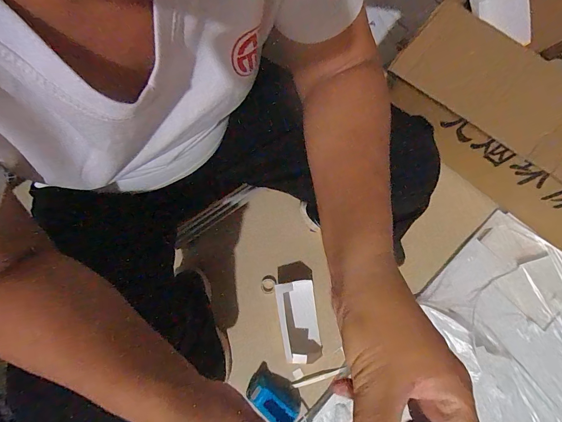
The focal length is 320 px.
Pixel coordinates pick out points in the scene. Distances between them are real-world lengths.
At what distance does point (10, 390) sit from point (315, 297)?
583 mm

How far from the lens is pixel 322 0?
0.805 feet

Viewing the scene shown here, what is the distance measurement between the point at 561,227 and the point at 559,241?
4.1cm

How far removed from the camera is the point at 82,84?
0.574ft

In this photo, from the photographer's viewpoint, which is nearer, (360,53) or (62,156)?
(62,156)

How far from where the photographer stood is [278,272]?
0.774m

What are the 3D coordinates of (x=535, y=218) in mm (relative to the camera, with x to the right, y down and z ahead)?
(601, 17, 742)

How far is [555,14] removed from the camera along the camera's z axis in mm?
672

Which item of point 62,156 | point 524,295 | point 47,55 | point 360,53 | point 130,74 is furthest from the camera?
point 524,295

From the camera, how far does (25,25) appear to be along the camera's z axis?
0.152m

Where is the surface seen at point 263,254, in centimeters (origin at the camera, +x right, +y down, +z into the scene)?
(-4.2, 10.9, 79.3)

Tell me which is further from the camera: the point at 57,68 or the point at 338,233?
the point at 338,233

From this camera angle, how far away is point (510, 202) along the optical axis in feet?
2.535

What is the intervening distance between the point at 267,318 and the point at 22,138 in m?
0.636

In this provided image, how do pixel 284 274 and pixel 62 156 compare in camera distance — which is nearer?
pixel 62 156

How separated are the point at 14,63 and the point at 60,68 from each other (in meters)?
0.021

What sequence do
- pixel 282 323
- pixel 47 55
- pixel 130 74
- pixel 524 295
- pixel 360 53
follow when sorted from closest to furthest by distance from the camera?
pixel 47 55, pixel 130 74, pixel 360 53, pixel 282 323, pixel 524 295

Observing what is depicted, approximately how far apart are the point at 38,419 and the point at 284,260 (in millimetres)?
526

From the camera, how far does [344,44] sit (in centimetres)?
28.9

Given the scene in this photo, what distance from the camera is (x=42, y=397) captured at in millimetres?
542

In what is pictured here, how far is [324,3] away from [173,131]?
173 millimetres

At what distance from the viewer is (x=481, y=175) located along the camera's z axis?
0.805 metres

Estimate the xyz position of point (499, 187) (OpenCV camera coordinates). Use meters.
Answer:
(0.537, -0.058, 0.772)
